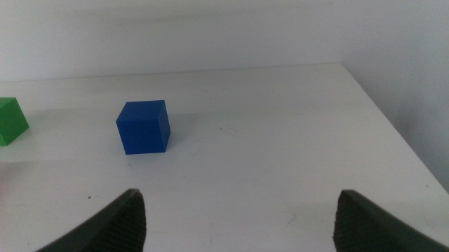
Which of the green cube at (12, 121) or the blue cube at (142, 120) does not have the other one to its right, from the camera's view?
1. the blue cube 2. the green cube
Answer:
1. the blue cube
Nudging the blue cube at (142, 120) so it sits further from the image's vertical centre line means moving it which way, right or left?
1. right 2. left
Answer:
2. left
